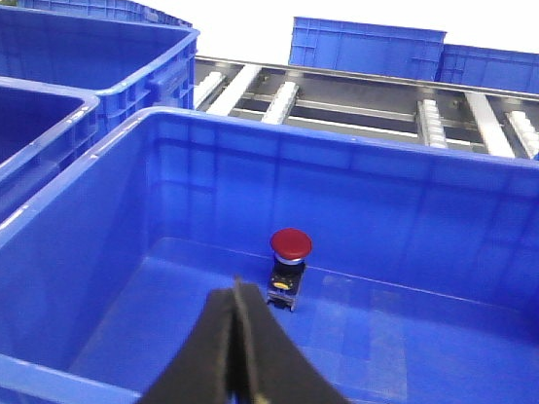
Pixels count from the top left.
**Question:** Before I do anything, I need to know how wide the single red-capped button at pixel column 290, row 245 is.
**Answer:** My estimate is 37 mm.

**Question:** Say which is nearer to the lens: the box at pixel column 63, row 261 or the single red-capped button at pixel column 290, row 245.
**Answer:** The box, it seems.

